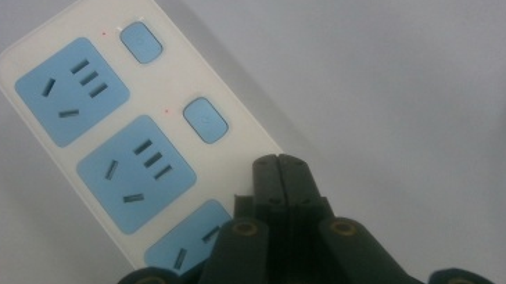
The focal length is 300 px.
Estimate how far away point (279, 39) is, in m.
0.15
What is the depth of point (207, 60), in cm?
15.1
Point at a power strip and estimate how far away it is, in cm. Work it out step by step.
Location: (154, 140)
Endpoints: (69, 181), (212, 71)
Apparent span = √((212 − 69)² + (181 − 71)²) = 180 px
Actual span ≈ 6.9 cm
Depth = focal length × actual span / apparent span = 300 × 6.9 / 180 = 11.5 cm
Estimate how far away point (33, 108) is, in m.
0.12
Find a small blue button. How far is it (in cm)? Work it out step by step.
Location: (142, 43)
Endpoints: (130, 51), (152, 34)
Apparent span = √((152 − 130)² + (51 − 34)²) = 28 px
Actual span ≈ 1.1 cm
Depth = focal length × actual span / apparent span = 300 × 1.1 / 28 = 11.8 cm
